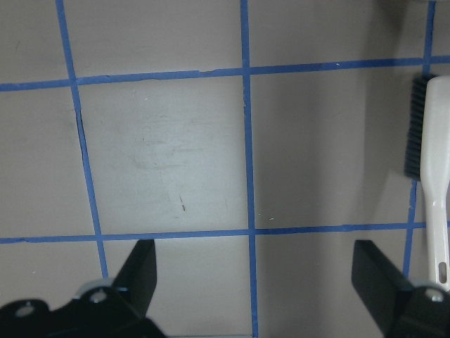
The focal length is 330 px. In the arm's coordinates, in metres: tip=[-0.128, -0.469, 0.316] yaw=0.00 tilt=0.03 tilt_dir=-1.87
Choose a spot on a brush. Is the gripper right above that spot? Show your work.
Brush: pixel (427, 162)
Where the gripper would land: (245, 143)
Error right in the picture ≈ 0.227 m
Error up in the picture ≈ -0.020 m
Picture right, in the arm's axes = (cos(yaw), sin(yaw)) = (cos(0.00), sin(0.00)) = (1.000, 0.000)
Picture up, in the arm's axes = (-sin(yaw), cos(yaw)) = (0.000, 1.000)
Move = error right × picture right + error up × picture up = 0.227 × (1.000, 0.000) + (-0.020) × (0.000, 1.000) = (0.227, -0.020) m
New position = tip + move = (-0.128, -0.469) + (0.227, -0.020) = (0.099, -0.489) m
Length of the move = √(0.227² + (-0.020)²) = 0.228 m
Lined up (within 0.02 m)? 0.228 ≥ 0.02, so no
